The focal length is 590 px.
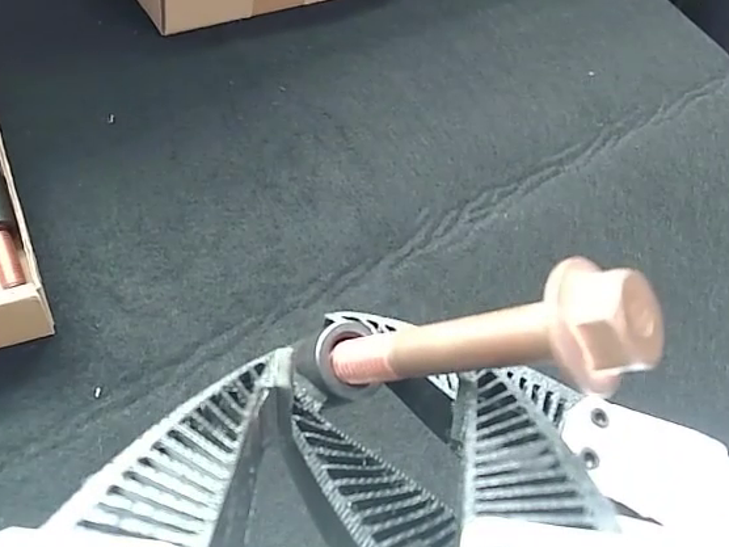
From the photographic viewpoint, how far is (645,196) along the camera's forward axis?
410 mm

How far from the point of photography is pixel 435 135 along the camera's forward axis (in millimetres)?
376

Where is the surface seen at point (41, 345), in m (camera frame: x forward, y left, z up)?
(0.245, 0.135, -0.030)

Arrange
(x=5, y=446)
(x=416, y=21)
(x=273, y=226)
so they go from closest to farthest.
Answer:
(x=5, y=446) < (x=273, y=226) < (x=416, y=21)

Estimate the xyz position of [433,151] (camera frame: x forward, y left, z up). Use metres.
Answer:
(0.369, -0.042, 0.075)

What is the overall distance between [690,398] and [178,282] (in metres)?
0.287

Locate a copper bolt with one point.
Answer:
(481, 340)

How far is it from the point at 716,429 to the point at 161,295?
307 mm

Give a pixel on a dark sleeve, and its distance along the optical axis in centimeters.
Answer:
(327,357), 12.7 centimeters

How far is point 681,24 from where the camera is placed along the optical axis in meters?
0.530

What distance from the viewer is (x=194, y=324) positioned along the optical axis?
10.69 inches

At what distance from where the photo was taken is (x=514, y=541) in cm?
7.2

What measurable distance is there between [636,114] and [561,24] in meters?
0.093

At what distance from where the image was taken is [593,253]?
372 millimetres

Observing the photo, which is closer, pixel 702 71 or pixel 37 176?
pixel 37 176

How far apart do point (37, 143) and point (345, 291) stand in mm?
167

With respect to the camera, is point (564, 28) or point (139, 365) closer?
point (139, 365)

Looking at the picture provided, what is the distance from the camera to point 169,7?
1.096ft

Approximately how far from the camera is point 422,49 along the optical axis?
0.408 metres
